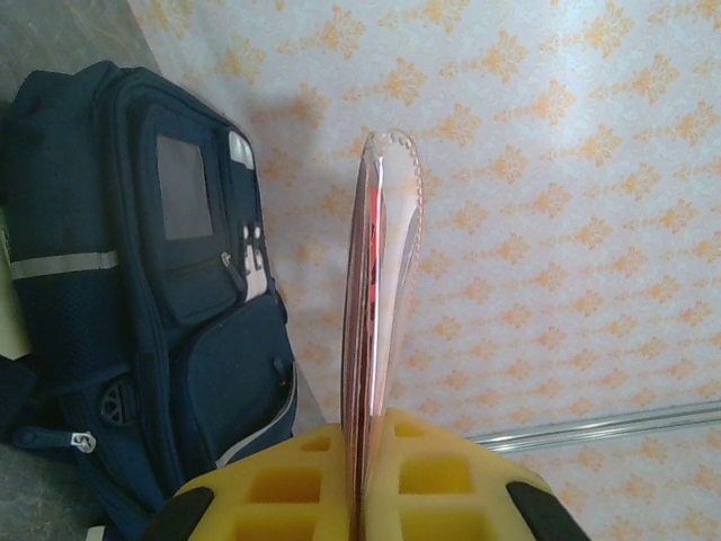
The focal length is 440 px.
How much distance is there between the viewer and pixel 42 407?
27.0 centimetres

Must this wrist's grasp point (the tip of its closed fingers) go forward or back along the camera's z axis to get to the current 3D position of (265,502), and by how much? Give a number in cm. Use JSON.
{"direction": "back", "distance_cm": 2.1}

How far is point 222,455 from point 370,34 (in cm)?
48.1

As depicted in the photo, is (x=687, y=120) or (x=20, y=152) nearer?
(x=20, y=152)

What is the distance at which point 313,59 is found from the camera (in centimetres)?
54.0

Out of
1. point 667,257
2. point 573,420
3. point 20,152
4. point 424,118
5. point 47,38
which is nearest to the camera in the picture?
point 20,152

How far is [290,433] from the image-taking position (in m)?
0.512

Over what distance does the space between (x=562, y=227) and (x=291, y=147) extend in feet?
1.398

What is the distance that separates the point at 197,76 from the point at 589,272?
65.8 centimetres

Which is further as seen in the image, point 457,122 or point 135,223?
point 457,122

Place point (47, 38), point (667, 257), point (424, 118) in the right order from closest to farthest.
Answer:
point (47, 38)
point (424, 118)
point (667, 257)

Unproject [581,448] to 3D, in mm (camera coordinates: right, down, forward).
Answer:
(478, 371, 925)

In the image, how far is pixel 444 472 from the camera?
0.234 feet

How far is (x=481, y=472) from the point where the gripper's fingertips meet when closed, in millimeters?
32

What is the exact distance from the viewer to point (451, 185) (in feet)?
2.097

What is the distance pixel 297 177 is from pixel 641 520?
0.856 metres

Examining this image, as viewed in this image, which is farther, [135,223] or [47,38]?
[47,38]

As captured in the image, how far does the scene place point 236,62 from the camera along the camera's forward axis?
0.540 m

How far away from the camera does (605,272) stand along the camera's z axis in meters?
0.728

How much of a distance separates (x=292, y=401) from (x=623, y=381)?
0.713 meters

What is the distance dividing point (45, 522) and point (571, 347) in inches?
32.17

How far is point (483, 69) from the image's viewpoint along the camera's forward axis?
1.801 ft

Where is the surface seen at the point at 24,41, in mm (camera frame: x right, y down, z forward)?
(-250, -174, 332)

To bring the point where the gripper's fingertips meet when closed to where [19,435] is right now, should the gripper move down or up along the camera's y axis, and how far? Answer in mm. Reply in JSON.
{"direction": "down", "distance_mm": 61}

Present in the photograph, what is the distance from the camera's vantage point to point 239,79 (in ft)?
1.809

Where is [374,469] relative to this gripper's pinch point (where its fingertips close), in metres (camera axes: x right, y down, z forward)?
(0.002, -0.004, -0.025)

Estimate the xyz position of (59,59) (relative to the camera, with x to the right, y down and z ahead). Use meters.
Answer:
(-0.245, -0.176, 0.363)
